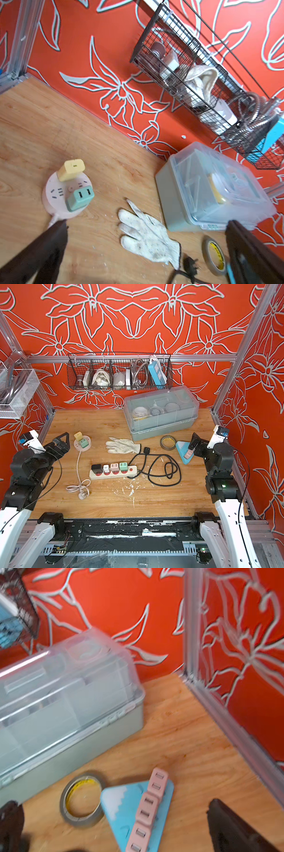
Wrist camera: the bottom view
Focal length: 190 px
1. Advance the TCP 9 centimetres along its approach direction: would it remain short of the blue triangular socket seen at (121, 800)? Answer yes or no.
yes
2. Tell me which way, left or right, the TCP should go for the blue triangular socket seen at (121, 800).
Right, as far as I can tell.
